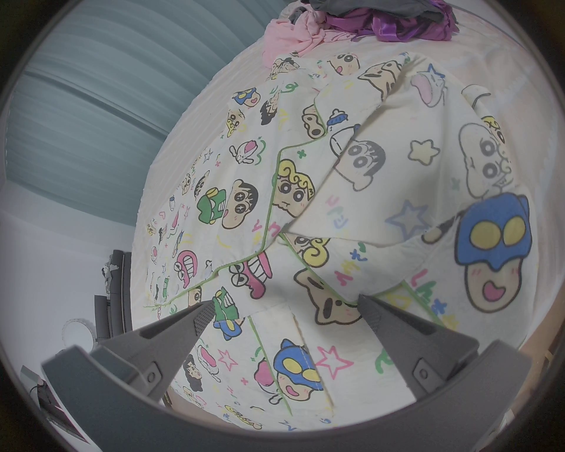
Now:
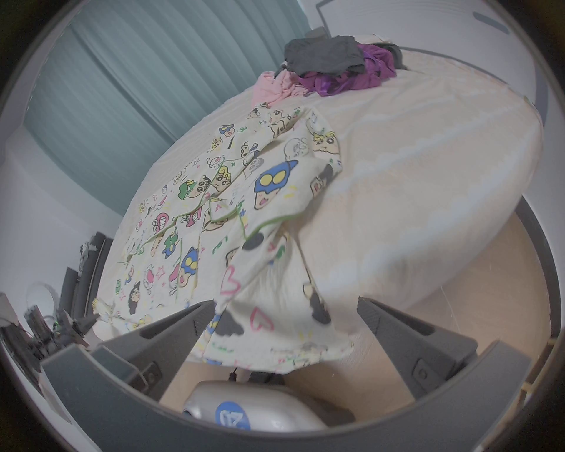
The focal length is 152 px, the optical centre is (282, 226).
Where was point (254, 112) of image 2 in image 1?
[288, 63]
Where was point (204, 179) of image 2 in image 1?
[242, 188]
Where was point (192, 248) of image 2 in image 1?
[288, 342]
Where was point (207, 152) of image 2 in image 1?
[222, 138]
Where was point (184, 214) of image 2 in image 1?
[231, 263]
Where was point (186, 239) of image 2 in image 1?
[262, 321]
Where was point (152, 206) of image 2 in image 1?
[163, 228]
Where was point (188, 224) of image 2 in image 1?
[254, 292]
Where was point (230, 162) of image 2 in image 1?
[294, 151]
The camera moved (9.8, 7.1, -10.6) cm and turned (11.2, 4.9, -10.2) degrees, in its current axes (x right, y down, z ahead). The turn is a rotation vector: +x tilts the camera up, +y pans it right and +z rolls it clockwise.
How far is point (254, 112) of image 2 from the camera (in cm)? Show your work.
Same point in image 1: (288, 63)
Lens distortion: too large to triangulate
Estimated depth: about 30.3 cm
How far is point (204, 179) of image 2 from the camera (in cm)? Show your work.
Same point in image 1: (242, 188)
Lens distortion: too large to triangulate
Estimated depth: about 26.5 cm
